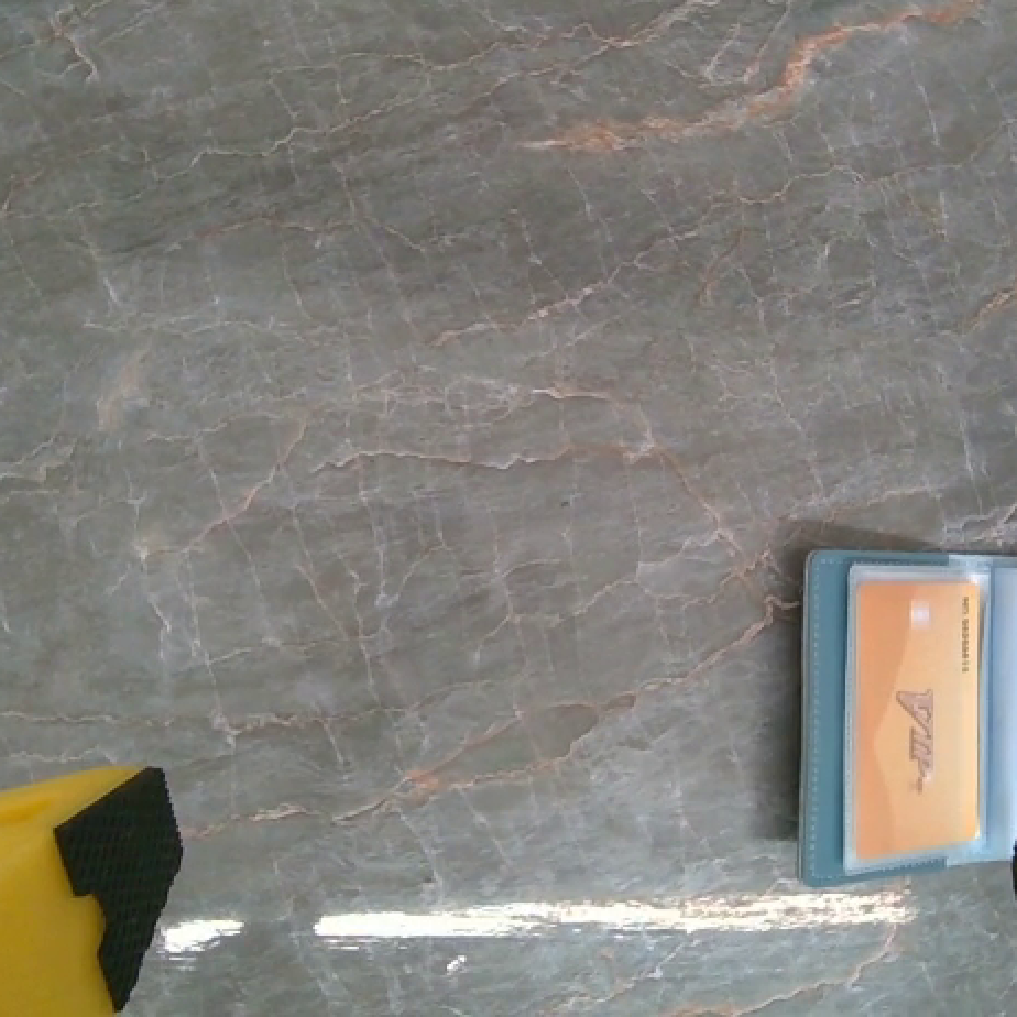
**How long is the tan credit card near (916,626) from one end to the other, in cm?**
8.7

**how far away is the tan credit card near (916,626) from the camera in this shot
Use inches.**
11.0

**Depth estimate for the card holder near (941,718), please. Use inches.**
11.2

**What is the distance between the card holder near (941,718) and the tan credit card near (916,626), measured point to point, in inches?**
1.3

